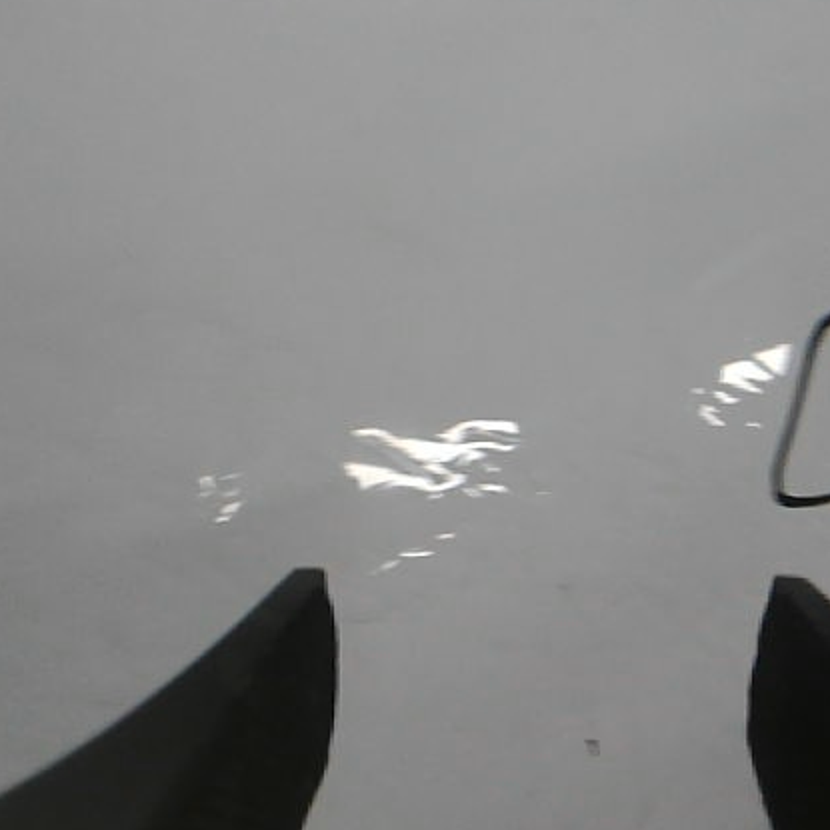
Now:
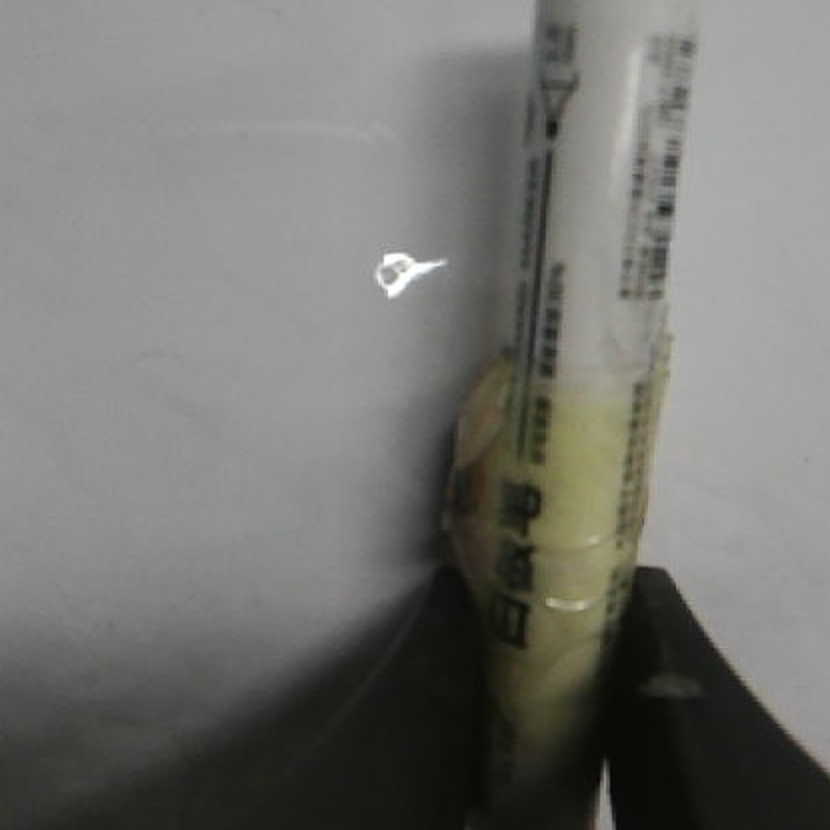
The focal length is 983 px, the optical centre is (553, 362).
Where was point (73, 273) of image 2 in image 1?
[319, 375]
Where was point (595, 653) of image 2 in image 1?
moved
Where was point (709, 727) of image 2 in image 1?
on the gripper
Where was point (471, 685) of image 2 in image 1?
on the gripper
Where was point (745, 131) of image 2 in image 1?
[632, 271]
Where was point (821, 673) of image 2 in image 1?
[718, 555]
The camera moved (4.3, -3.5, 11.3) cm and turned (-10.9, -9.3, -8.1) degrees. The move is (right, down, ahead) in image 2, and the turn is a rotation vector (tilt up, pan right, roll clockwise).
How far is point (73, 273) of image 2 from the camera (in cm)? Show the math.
In image 1: (319, 375)
Lens distortion: small
Corrected for the turn = (319, 375) rotated by (10.9, 9.3, 8.1) degrees = (494, 166)
Shift in x = 494 - 73 = 421 px
Pixels from centre = 494 - 553 = -59 px
Depth = (focal length · move right - pixels from centre · move ahead) / shift = (983 · 4.3 - (-59) · 11.3) / 421 = (4226.9 - (-666.7)) / 421 = 4893.6 / 421 = 11.6 cm
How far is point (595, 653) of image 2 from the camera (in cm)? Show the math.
In image 1: it moved, so can't triangulate
Depth ≈ 10.2 cm
